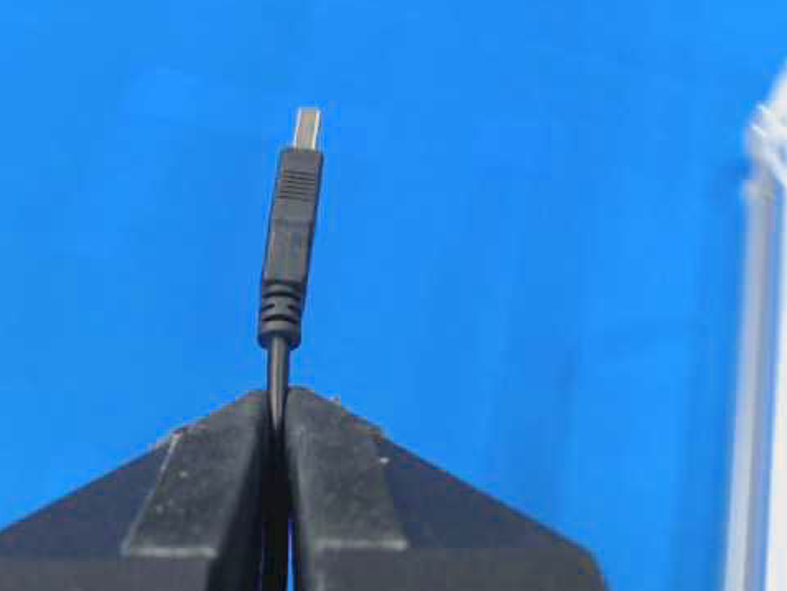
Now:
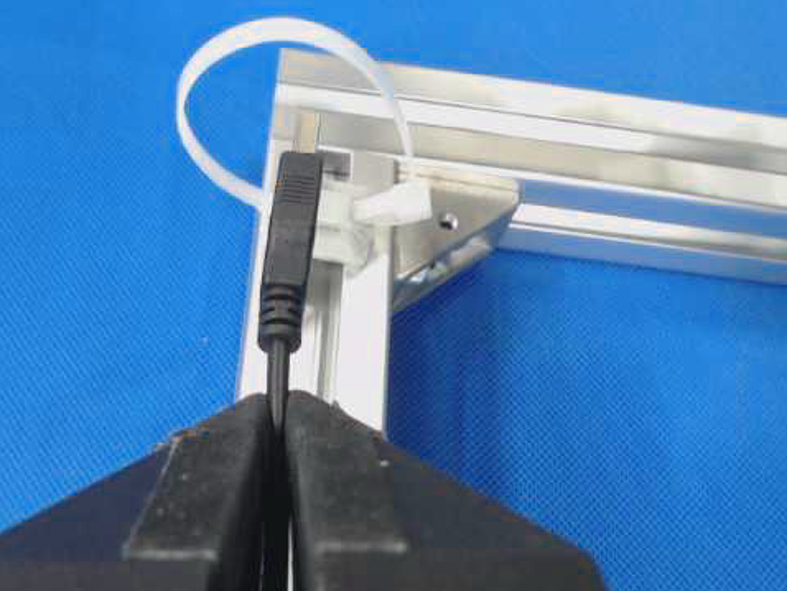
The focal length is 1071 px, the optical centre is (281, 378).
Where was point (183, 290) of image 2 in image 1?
[688, 255]
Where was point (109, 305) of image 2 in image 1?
[622, 262]
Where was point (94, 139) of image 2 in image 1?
[597, 116]
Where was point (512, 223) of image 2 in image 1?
out of view
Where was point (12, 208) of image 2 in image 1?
[528, 170]
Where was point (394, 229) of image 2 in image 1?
out of view
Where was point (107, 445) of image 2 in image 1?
[629, 383]
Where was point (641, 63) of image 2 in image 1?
out of view
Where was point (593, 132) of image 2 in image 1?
out of view
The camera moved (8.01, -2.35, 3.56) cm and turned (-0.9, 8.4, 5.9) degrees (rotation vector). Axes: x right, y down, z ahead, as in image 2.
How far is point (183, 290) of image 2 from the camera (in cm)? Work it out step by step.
Same point in image 1: (688, 255)
Lens distortion: small
With the camera's turn undone = (688, 255) rotated by (0.9, -8.4, -5.9) degrees = (503, 212)
Shift in x = 503 - 183 = 320 px
Pixels from centre = 503 - 281 = 222 px
Depth = (focal length × move right - pixels from centre × move ahead) / shift = (1071 × 8.01 - 222 × 3.56) / 320 = (8578.71 - 790.32) / 320 = 7788.39 / 320 = 24.3 cm
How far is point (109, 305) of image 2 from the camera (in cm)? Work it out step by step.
Same point in image 1: (622, 262)
Lens distortion: small
With the camera's turn undone = (622, 262) rotated by (0.9, -8.4, -5.9) degrees = (442, 224)
Shift in x = 442 - 109 = 333 px
Pixels from centre = 442 - 281 = 161 px
Depth = (focal length × move right - pixels from centre × move ahead) / shift = (1071 × 8.01 - 161 × 3.56) / 333 = (8578.71 - 573.16) / 333 = 8005.55 / 333 = 24.0 cm
